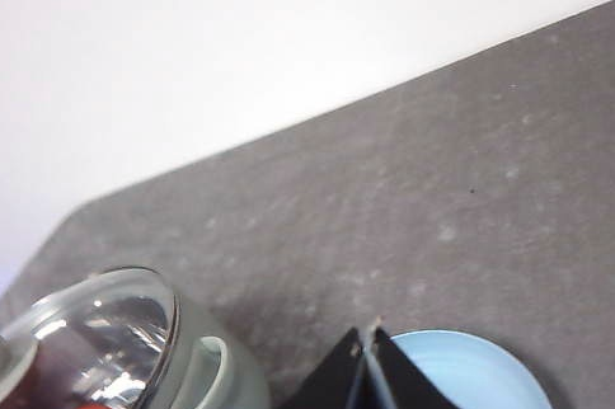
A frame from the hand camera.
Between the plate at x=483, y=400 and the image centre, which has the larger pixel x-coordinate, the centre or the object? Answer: The object
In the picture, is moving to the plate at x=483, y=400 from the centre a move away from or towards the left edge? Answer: Away from
